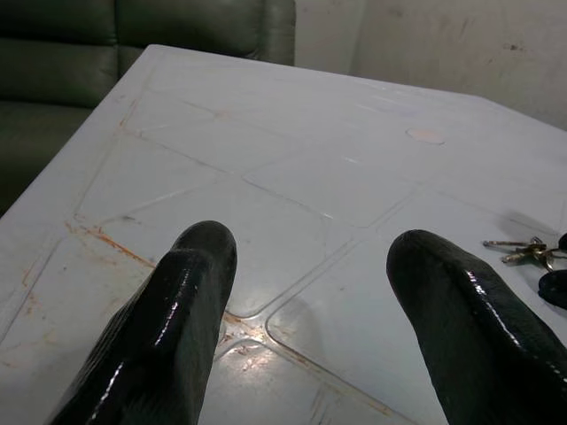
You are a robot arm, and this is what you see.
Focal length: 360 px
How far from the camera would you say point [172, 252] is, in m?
0.078 m.
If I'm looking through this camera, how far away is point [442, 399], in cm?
7.7 cm.
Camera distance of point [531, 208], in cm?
32.8 cm.
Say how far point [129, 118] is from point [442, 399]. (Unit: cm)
36.9 cm.
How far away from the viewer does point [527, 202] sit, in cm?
34.0 cm.
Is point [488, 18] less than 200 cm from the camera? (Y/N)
Y.
